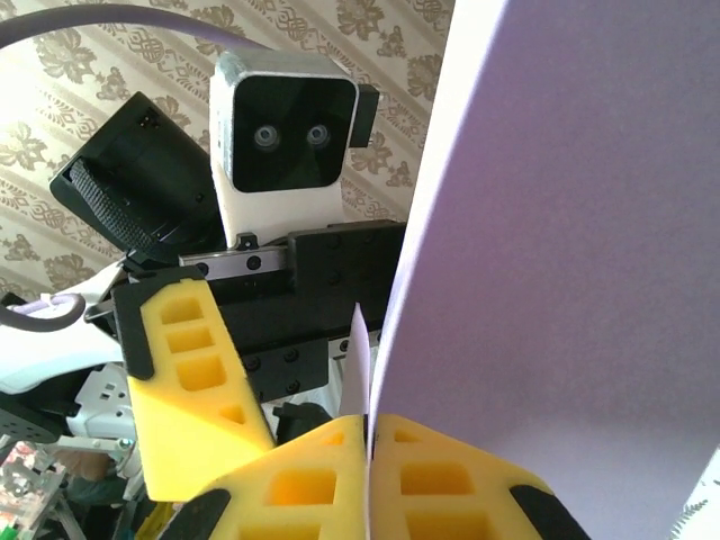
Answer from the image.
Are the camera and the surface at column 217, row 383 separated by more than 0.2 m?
nope
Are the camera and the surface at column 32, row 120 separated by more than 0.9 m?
nope
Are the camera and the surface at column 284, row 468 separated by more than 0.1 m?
nope
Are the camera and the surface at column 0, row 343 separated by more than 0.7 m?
nope
